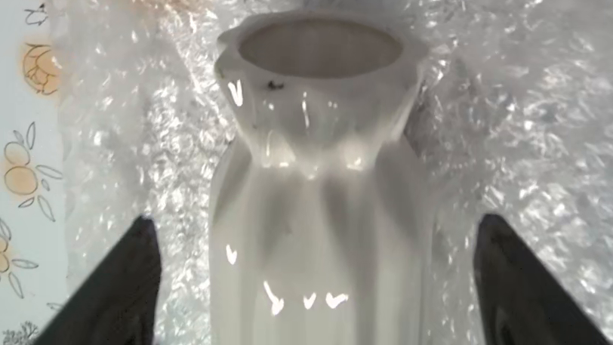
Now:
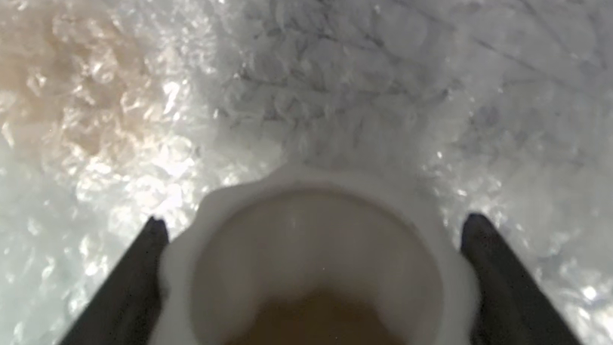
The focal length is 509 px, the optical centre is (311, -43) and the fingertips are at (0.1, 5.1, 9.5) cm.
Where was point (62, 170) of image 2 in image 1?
[151, 2]
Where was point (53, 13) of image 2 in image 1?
out of view
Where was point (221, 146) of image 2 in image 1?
out of view
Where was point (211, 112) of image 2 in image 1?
out of view
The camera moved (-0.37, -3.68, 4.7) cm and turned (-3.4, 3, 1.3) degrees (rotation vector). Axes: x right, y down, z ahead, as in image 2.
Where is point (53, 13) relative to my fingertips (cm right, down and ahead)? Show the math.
Same point in image 1: out of view, so can't triangulate
Depth: about 10.6 cm
Right of the camera = (x - centre x) * depth / focal length = (53 - 311) * 10.6 / 509 = -5.4 cm
Down from the camera = (y - centre y) * depth / focal length = (13 - (-43)) * 10.6 / 509 = 1.2 cm
Offset = (right, down, depth) - fingertips = (-5.4, 1.2, 10.6) - (0.1, 5.1, 9.5) = (-5.5, -3.9, 1.1) cm
Would closing now pinch that exact spot? no
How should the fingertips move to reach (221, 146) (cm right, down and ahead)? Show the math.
Same point in image 1: out of view, so can't triangulate
Depth: about 11.2 cm
Right of the camera: about -2.0 cm
Down from the camera: about 3.9 cm
Offset = (right, down, depth) - fingertips = (-2.0, 3.9, 11.2) - (0.1, 5.1, 9.5) = (-2.1, -1.2, 1.7) cm
Would closing now pinch that exact spot? no
